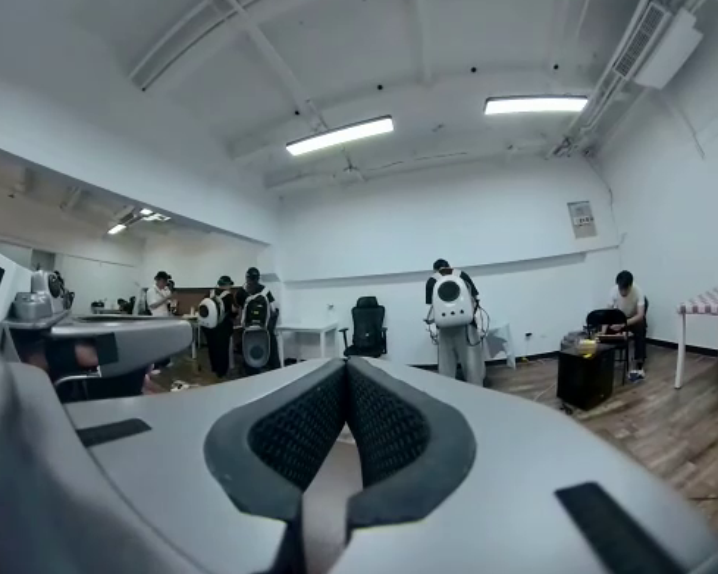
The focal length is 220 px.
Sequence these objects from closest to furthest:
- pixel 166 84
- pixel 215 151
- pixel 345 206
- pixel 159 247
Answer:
1. pixel 166 84
2. pixel 215 151
3. pixel 345 206
4. pixel 159 247

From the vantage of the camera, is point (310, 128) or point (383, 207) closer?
point (310, 128)

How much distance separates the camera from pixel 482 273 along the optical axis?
3005 mm

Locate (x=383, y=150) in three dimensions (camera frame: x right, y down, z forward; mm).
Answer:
(412, -2095, 3028)

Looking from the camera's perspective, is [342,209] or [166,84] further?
[342,209]

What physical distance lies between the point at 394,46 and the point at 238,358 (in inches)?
193.84

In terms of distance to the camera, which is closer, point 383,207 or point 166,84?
point 166,84

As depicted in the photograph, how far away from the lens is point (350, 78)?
177.4cm

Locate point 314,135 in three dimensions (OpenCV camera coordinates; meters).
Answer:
(-0.464, -1.606, 2.004)

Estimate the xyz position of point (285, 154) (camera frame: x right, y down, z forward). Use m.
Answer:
(-1.124, -2.003, 2.909)

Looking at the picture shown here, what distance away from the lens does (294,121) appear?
2325 millimetres

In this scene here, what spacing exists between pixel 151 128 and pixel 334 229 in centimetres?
293.6

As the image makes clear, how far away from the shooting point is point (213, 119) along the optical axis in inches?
82.02

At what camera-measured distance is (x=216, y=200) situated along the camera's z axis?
8.392 feet

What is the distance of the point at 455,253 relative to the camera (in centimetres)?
308.4

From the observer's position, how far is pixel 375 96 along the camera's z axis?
2027 millimetres

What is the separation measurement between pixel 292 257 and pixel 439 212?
8.426 feet

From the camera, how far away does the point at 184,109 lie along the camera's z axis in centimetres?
177.5

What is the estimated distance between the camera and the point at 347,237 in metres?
3.546

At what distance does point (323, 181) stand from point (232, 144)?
159.2cm

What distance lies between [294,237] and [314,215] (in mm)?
547

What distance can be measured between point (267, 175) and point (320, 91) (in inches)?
76.85

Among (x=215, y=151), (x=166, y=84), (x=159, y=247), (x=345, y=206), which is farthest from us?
(x=159, y=247)
